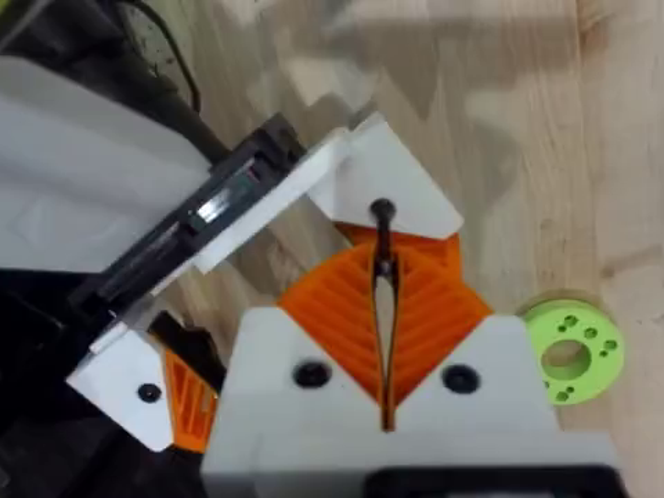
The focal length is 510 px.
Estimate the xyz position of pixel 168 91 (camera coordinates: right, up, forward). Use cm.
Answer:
(-6.1, 5.8, 19.2)

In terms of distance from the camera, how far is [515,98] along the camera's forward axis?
0.335 meters

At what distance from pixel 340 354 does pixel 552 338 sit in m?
0.284

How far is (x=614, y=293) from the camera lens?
379 millimetres

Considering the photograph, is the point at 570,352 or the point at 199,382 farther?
the point at 570,352

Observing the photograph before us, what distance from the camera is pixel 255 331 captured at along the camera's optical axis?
0.507 feet

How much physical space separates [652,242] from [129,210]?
359 millimetres

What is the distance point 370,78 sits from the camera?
0.343m

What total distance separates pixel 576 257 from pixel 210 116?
289 mm

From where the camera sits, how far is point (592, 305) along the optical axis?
0.384m

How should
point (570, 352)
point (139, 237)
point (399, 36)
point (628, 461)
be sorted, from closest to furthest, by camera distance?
point (139, 237) → point (399, 36) → point (570, 352) → point (628, 461)

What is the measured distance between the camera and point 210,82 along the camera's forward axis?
1.173 feet

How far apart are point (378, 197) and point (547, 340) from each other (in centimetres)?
25.6

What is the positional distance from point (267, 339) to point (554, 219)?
0.284 metres

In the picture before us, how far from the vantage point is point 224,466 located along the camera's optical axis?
0.115 metres

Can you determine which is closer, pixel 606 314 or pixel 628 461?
pixel 606 314

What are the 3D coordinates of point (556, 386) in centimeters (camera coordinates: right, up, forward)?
(18.0, -11.0, 39.4)

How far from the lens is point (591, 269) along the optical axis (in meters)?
0.374

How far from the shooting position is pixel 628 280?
37.3 cm

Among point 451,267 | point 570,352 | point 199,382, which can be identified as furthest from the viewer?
point 570,352

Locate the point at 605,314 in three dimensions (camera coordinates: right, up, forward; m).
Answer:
(0.212, -0.051, 0.379)

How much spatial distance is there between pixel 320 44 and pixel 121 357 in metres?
0.232
